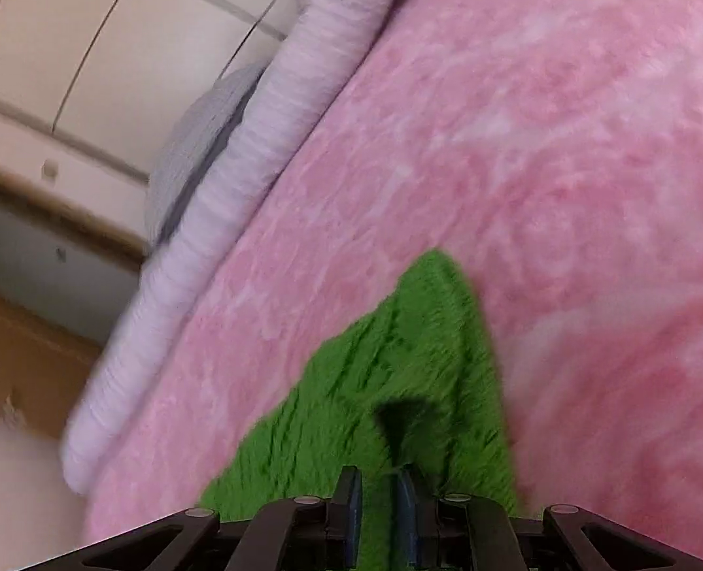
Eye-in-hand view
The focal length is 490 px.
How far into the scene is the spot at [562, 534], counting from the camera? 7.1 cm.
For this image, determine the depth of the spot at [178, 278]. 85.7 cm.
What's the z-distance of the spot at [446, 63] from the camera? 39.7 cm.
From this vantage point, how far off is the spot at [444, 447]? 15.6 cm.
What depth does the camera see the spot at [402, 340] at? 19.7 cm.
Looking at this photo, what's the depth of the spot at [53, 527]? 164.5 cm.
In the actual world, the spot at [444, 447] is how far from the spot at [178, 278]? 78.4 cm.
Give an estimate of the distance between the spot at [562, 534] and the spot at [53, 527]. 227.8 cm.
